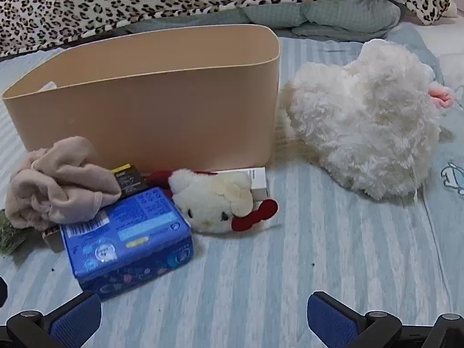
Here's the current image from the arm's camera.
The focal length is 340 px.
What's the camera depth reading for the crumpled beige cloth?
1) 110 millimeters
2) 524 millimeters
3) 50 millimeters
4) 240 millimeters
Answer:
4) 240 millimeters
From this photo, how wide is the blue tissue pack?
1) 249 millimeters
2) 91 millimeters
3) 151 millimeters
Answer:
2) 91 millimeters
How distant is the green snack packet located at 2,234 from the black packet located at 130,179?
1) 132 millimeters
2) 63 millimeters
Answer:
1) 132 millimeters
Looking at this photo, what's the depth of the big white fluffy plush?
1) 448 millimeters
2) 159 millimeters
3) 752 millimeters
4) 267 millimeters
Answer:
4) 267 millimeters
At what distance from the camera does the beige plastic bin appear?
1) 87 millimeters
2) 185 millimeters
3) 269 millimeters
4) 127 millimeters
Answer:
3) 269 millimeters
